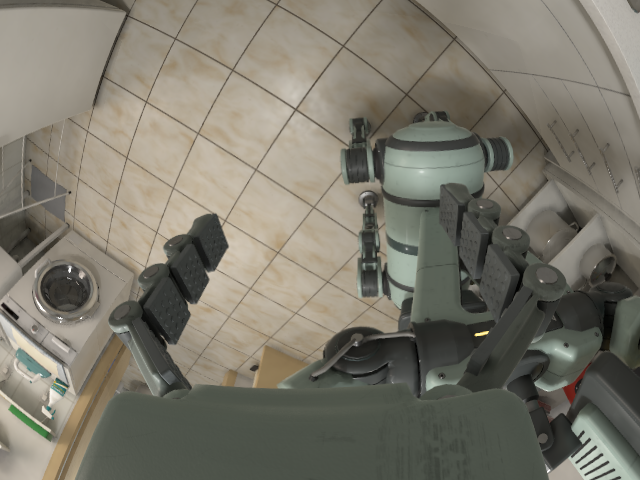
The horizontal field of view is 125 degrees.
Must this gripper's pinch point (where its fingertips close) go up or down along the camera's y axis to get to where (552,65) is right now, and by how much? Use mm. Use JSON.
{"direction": "up", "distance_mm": 429}

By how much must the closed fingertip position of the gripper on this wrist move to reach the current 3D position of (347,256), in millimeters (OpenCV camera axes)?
(143, 100, 1408)

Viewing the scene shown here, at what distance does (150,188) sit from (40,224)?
4.359 feet

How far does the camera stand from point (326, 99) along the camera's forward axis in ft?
3.707

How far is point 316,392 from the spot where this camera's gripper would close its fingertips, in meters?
0.109

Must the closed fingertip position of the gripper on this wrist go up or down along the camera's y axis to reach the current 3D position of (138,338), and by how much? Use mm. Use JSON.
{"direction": "down", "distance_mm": 44}

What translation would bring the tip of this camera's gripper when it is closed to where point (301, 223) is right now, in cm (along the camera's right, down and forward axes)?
(-9.6, -7.0, 131.6)

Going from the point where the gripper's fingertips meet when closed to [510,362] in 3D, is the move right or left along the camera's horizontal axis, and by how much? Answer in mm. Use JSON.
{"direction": "right", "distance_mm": 44}

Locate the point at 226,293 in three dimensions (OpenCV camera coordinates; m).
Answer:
(-0.590, 0.338, 1.767)

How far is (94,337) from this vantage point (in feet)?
4.387

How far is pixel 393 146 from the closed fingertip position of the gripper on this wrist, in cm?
51.7

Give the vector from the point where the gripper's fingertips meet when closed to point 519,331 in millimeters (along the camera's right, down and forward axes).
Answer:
(48, 36, -88)

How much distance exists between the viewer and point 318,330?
1902 millimetres

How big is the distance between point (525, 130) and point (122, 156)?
2.068 m

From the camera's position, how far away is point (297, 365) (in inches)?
80.72

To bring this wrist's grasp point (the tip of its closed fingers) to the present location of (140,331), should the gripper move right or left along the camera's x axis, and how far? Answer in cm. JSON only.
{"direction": "left", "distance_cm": 6.3}

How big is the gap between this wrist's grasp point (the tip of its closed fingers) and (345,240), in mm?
1360

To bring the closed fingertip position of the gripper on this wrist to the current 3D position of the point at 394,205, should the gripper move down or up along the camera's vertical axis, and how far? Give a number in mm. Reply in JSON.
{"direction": "up", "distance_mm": 68}

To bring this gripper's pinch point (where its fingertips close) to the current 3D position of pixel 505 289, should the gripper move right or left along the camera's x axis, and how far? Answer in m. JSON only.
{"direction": "right", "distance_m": 0.055}

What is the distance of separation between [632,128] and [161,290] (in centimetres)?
84.6
